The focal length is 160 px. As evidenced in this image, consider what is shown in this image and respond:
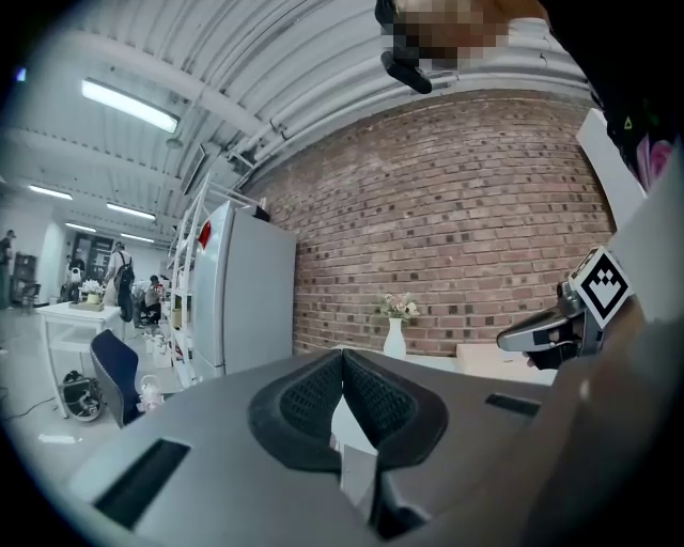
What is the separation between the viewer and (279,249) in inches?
41.65

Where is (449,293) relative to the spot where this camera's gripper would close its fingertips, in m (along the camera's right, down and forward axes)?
(0.533, 0.058, 0.603)

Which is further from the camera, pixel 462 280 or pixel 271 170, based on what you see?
pixel 271 170

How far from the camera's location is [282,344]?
1022 mm

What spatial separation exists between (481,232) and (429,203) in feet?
1.063

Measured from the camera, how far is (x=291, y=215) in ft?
4.579

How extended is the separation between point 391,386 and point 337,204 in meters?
1.213

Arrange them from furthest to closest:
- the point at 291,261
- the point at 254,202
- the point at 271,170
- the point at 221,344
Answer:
the point at 271,170 > the point at 254,202 > the point at 291,261 > the point at 221,344

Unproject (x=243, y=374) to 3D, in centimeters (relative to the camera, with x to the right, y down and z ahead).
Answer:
(-4.8, 5.1, 6.4)

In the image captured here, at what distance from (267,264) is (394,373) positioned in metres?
1.024

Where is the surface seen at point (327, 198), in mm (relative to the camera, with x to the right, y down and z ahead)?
(-103, -572, 1202)

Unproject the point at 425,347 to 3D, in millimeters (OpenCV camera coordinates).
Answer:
(438, 396, 729)

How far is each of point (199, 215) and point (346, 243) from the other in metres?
1.164

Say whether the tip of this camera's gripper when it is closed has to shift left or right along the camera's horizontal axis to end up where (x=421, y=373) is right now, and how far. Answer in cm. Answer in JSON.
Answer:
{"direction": "right", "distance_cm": 3.0}

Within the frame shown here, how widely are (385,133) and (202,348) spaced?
1.954 metres

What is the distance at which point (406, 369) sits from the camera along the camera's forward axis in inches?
2.80

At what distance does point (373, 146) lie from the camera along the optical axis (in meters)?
1.055

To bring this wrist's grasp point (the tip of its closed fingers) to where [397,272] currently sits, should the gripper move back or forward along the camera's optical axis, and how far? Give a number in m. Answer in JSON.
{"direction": "forward", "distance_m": 0.754}

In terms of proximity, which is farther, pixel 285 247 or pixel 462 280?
pixel 285 247

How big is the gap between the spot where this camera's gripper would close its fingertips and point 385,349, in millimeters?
696

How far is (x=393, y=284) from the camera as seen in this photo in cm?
86.5

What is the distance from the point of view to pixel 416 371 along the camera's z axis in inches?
2.64

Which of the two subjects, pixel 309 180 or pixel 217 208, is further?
pixel 309 180

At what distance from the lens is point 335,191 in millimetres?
1171

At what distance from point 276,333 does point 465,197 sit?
4.608 ft

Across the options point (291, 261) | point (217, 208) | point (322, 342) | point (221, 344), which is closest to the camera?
point (221, 344)

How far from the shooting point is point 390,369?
0.244ft
